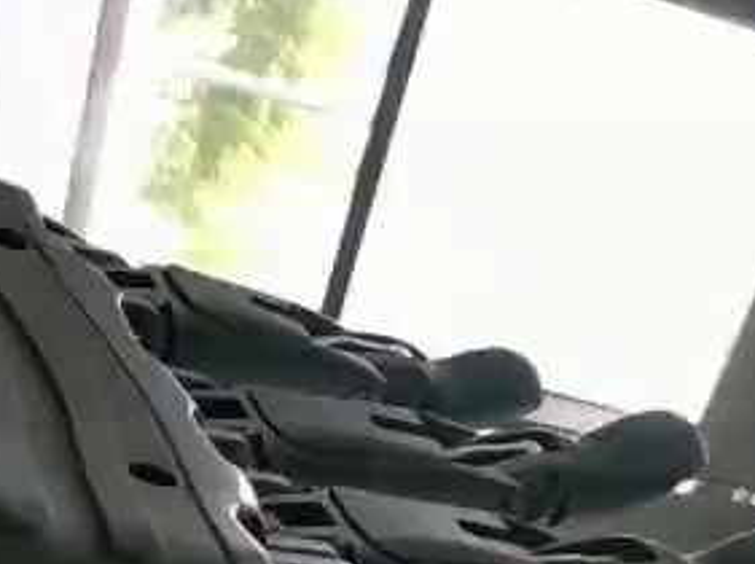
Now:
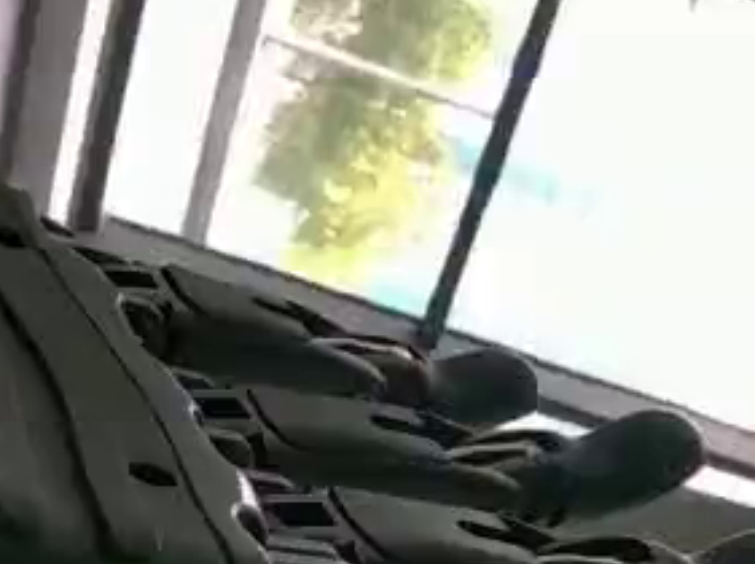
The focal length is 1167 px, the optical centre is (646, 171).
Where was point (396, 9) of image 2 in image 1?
[270, 21]
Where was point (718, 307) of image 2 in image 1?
[612, 298]
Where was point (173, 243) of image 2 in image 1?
hidden
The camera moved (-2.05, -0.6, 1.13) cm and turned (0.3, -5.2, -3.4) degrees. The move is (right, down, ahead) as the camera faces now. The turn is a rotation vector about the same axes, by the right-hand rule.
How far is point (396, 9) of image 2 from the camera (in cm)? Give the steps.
Match in image 1: (270, 21)
Lens distortion: small
Corrected for the turn = (270, 21) rotated by (-0.3, 5.2, 3.4) degrees = (393, 12)
Parallax in x = 393 - 396 = -3 px, too small to triangulate
Depth ≈ 272.3 cm
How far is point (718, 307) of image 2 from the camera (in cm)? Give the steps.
Match in image 1: (612, 298)
Lens distortion: small
Corrected for the turn = (612, 298) rotated by (-0.3, 5.2, 3.4) degrees = (710, 305)
Parallax in x = 710 - 718 = -8 px, too small to triangulate
Depth ≈ 294.8 cm
